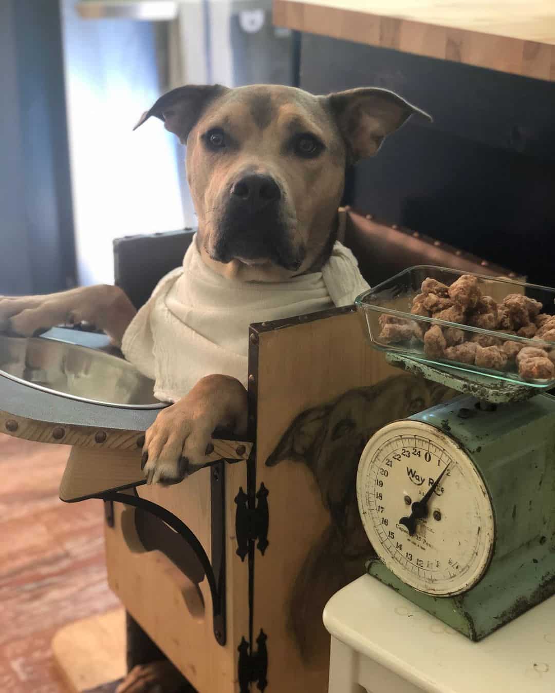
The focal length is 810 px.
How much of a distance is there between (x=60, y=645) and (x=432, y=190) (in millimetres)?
1233

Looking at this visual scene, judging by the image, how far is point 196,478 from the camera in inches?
44.5

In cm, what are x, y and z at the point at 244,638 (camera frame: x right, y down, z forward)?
(-5, 41, 114)

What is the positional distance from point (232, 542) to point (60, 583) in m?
1.05

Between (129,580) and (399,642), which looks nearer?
(399,642)

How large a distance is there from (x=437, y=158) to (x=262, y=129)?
1.33 ft

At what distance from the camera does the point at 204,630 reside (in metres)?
1.22

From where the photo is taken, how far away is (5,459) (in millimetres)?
2457

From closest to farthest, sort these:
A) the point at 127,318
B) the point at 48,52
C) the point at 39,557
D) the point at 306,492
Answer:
the point at 306,492 < the point at 127,318 < the point at 39,557 < the point at 48,52

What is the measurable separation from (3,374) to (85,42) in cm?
199

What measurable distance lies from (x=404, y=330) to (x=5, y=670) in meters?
1.30

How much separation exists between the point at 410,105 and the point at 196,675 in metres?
0.94

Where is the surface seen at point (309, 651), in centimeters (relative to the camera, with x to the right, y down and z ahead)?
(5, 46, 121)

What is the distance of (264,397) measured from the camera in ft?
3.30

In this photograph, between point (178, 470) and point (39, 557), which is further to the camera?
point (39, 557)

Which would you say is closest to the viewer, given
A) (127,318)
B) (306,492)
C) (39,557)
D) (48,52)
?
(306,492)

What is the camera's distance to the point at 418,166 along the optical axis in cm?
151

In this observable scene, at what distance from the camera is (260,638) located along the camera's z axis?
3.76ft

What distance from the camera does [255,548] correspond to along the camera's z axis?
3.59ft

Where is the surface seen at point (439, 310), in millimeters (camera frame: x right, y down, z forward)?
(173, -38, 867)

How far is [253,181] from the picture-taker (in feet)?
3.60

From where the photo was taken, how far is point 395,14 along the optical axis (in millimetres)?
1312
